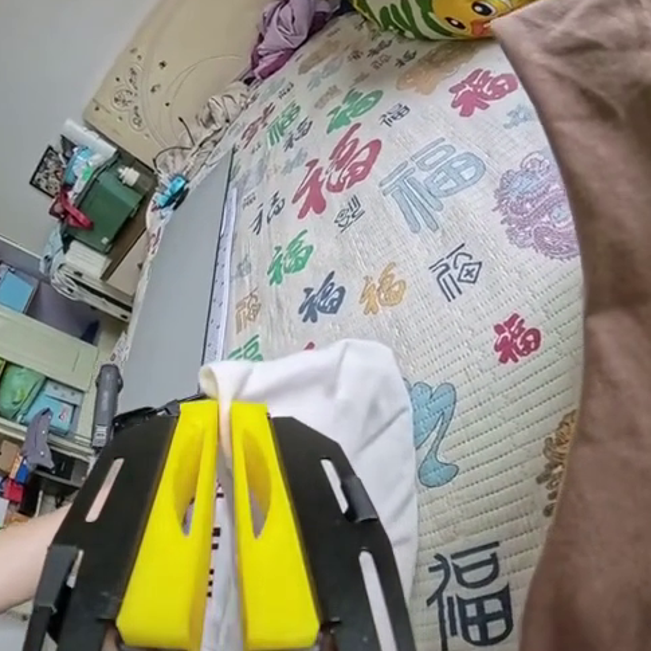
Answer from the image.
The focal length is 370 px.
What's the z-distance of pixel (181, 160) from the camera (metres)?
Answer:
2.16 m
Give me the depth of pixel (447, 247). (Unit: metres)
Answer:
0.63 m
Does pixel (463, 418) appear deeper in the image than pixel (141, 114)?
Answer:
no
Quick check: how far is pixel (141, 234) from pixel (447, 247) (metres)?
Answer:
2.35 m
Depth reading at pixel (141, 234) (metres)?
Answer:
2.41 m
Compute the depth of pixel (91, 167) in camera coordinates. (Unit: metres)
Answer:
2.28 m
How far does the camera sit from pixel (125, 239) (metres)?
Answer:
2.60 m
